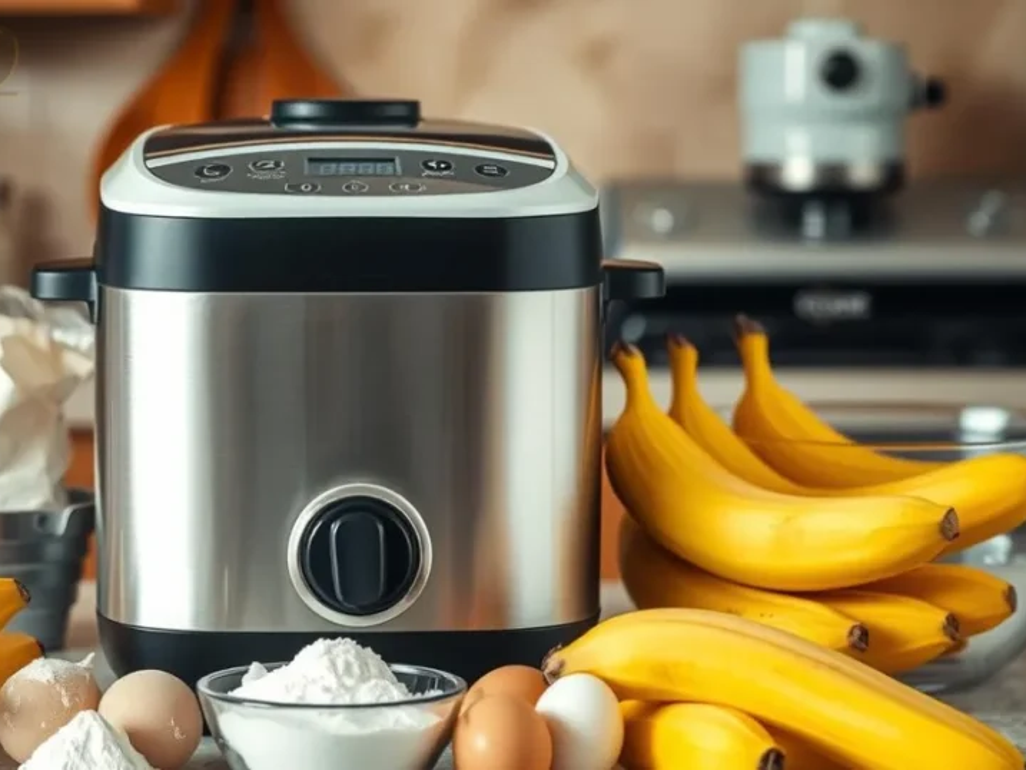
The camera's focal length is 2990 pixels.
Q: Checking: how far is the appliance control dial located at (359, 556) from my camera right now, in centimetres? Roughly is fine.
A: 144 centimetres.
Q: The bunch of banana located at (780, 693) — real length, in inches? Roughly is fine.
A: Best guess, 8 inches.
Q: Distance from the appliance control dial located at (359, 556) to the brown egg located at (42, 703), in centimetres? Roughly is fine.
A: They're about 19 centimetres apart.
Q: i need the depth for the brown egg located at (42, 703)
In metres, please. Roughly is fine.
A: Looks like 1.33 metres.
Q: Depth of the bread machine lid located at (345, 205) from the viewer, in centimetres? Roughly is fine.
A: Approximately 145 centimetres.
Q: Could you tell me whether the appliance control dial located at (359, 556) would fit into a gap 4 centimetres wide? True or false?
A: false
